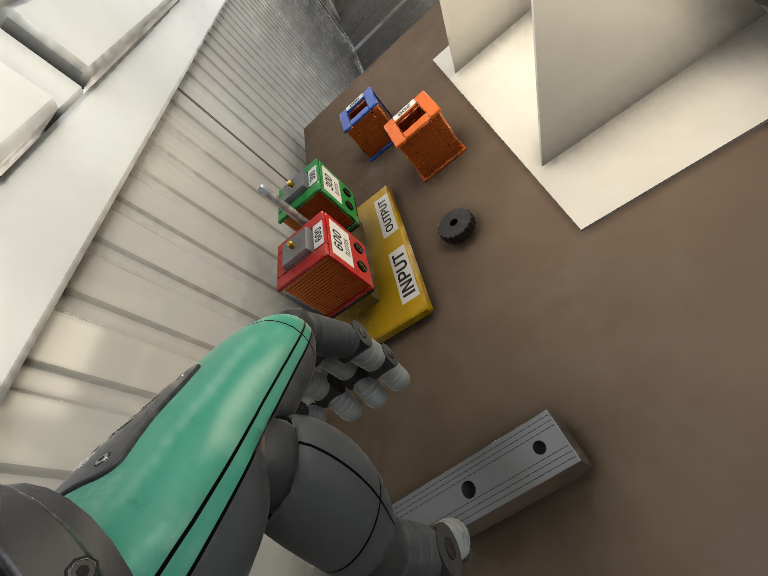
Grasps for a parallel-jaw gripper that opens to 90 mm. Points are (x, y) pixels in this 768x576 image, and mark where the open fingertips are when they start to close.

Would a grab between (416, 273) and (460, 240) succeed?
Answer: No

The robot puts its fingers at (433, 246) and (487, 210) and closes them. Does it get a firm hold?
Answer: Yes

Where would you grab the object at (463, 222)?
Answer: [[436, 249], [485, 209]]

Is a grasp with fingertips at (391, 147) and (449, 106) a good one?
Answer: Yes

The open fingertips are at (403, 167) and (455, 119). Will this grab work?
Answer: Yes

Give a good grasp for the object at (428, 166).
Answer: [[397, 161], [453, 113]]

